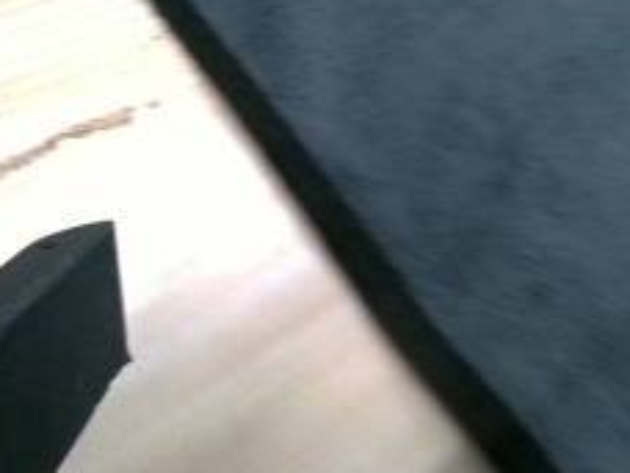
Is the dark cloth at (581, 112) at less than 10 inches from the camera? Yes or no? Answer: yes
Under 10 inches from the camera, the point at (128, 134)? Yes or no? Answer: yes
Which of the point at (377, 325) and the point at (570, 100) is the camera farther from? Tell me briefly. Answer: The point at (570, 100) is more distant.
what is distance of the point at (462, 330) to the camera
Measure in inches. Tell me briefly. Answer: Close to 5 inches.
